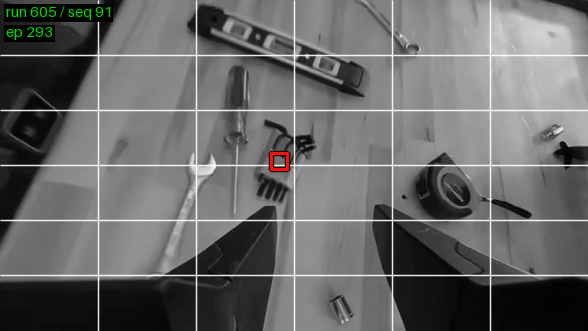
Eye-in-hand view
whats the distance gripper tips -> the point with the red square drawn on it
Roughly 20.0 centimeters.

